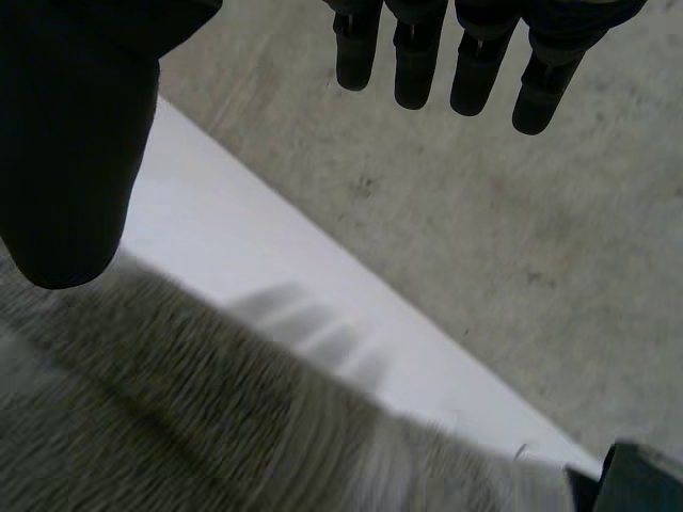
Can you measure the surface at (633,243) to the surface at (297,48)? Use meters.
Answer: Approx. 0.414 m.
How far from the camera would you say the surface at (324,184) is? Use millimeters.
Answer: Approx. 495 mm.
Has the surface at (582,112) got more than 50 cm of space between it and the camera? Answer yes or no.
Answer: No.
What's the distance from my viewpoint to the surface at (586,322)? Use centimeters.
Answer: Approx. 41.8 cm.
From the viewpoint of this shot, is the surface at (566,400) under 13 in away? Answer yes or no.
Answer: No.
